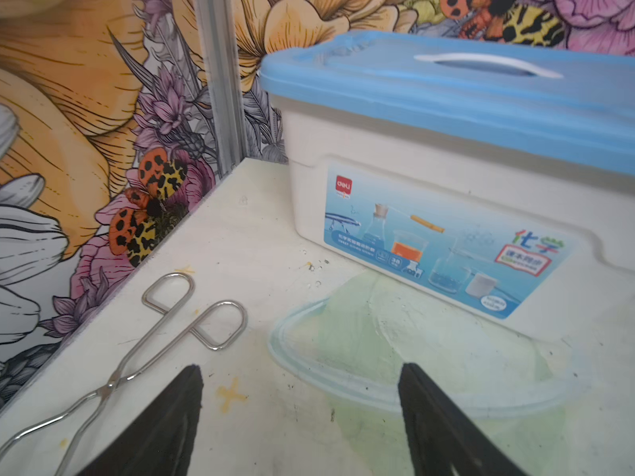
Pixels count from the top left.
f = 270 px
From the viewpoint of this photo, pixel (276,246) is 31.4 cm away.
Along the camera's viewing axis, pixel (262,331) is 24.1 cm out.
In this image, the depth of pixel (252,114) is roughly 47.1 cm.
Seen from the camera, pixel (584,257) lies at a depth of 18.0 cm.
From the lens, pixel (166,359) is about 21.7 cm away.
